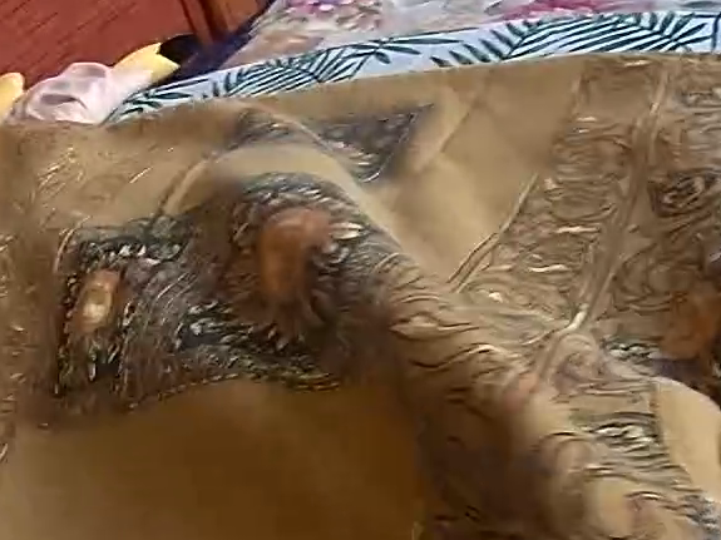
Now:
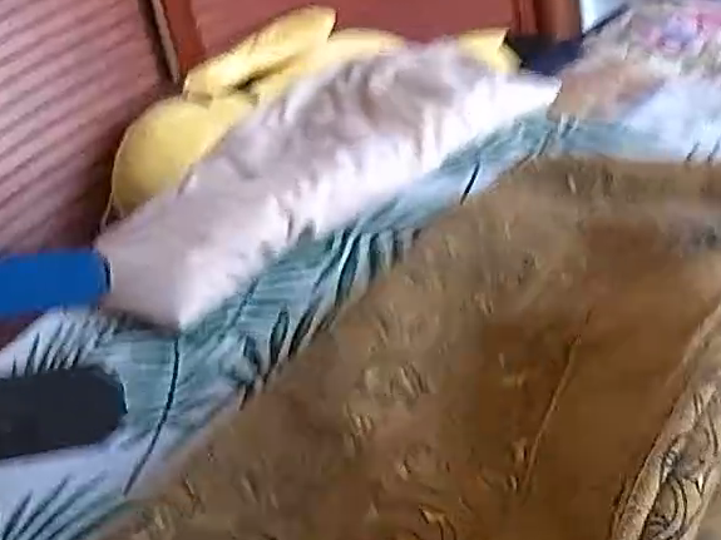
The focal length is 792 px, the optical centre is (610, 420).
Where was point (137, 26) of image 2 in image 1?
out of view
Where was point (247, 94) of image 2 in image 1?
out of view
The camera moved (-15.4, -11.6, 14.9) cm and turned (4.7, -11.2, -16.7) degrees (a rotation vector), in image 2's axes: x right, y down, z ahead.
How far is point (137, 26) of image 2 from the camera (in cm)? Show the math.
Match in image 1: out of view, so can't triangulate
Depth ≈ 65.7 cm
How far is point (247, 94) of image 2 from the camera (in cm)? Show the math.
Match in image 1: out of view, so can't triangulate
Depth ≈ 77.6 cm
